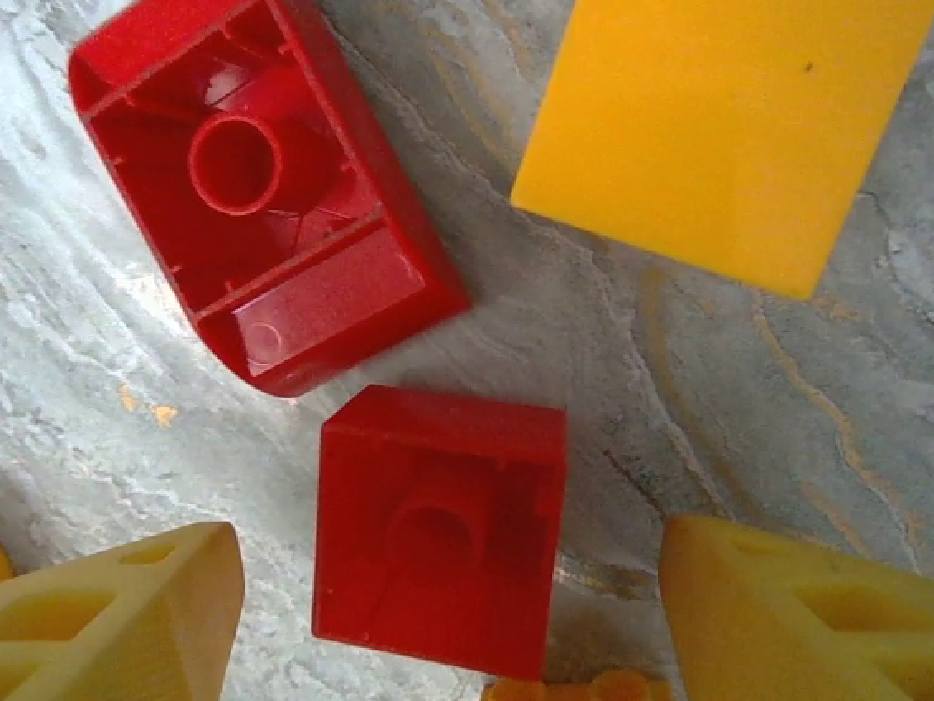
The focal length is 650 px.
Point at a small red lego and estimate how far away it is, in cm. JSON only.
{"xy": [440, 529], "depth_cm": 8.7}
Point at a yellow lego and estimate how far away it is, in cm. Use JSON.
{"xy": [741, 75], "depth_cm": 6.2}
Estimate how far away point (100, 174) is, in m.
0.11
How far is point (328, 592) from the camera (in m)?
0.09
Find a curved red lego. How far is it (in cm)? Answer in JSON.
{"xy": [263, 248], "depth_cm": 9.2}
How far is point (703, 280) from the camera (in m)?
0.10
